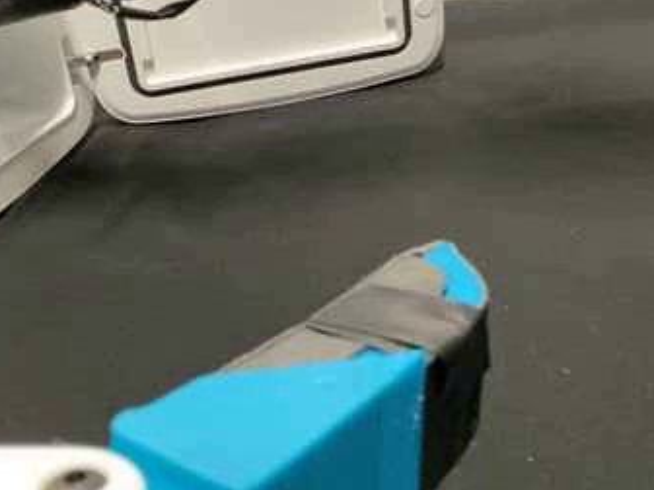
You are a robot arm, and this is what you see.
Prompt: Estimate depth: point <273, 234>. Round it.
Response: 18 inches

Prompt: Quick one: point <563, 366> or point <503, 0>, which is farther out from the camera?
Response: point <503, 0>

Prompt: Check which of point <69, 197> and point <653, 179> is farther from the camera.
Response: point <69, 197>

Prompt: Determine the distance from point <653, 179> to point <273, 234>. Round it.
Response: 8 inches

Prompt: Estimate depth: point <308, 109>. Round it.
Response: 24 inches

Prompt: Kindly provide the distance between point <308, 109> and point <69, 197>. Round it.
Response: 7 inches

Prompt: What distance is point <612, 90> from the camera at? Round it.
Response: 22 inches

